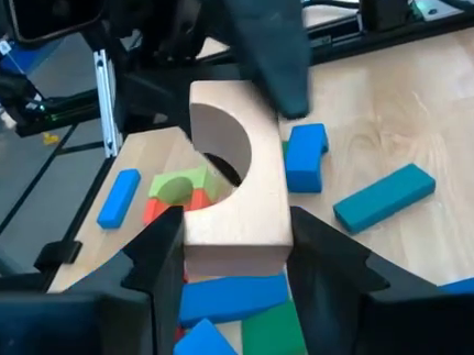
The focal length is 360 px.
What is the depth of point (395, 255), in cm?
24.7
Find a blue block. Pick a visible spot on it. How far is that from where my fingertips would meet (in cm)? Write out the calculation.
Where the fingertips would meet: pixel (236, 218), depth ~ 10.9 cm
Blue block: pixel (119, 199), depth ~ 39.7 cm
Forward = object depth - fingertip depth = 39.7 - 10.9 = 28.8 cm
Right of the fingertips ~ -10.3 cm
Down from the fingertips ~ 2.9 cm
Distance = sqrt(forward**2 + right**2 + down**2) = sqrt(28.8**2 + (-10.3)**2 + 2.9**2) = 30.7 cm
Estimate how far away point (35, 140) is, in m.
2.877
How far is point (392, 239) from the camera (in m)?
0.256
